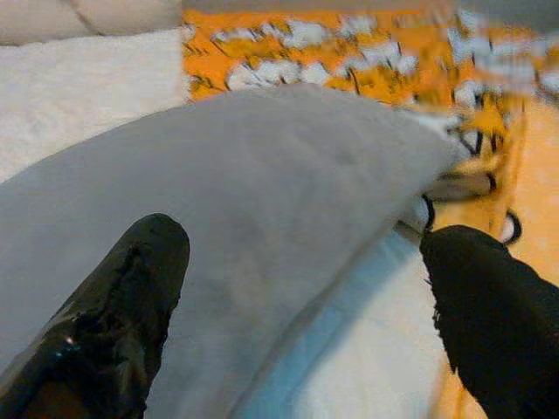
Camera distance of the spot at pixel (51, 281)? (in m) around 0.143 meters
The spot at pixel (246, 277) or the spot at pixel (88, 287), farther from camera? the spot at pixel (246, 277)
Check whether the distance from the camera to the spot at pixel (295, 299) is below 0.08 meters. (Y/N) N
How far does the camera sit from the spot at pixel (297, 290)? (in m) around 0.199 meters
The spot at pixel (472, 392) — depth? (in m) around 0.079 meters
